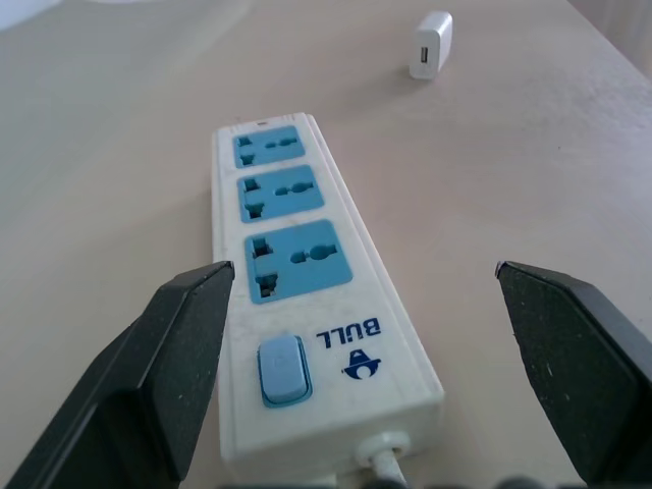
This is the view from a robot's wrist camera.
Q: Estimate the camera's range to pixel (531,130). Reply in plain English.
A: The depth is 25.0 centimetres.
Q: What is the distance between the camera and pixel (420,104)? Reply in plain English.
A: I'd say 28.7 centimetres.
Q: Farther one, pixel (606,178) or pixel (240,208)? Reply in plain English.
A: My answer is pixel (606,178).
